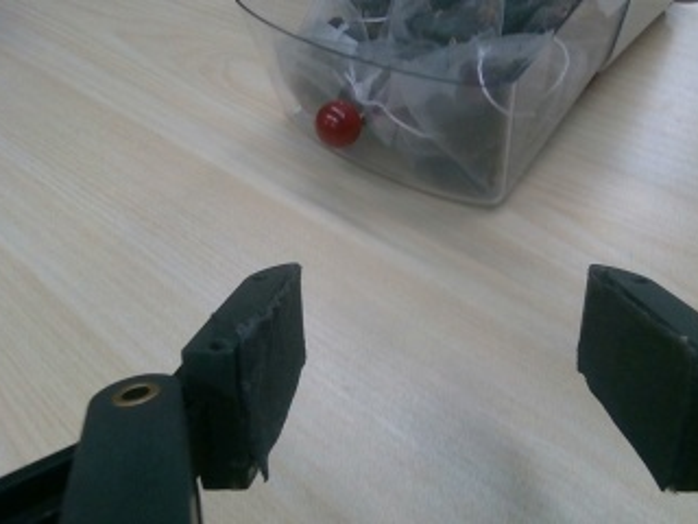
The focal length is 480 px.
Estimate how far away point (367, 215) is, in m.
0.191
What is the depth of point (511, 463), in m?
0.129
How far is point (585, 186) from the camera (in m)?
0.201
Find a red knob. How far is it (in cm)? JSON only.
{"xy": [339, 123], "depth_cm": 17.2}
